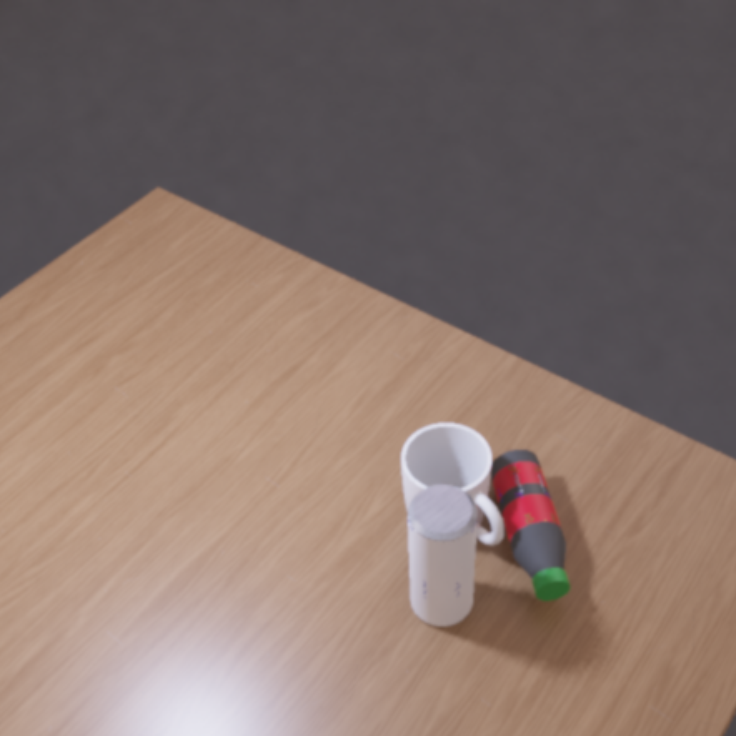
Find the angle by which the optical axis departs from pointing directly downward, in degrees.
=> Approx. 44°.
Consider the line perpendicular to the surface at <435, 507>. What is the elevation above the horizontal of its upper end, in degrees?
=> Approx. 90°.
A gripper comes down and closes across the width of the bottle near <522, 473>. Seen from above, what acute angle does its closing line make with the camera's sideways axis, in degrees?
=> Approx. 6°.
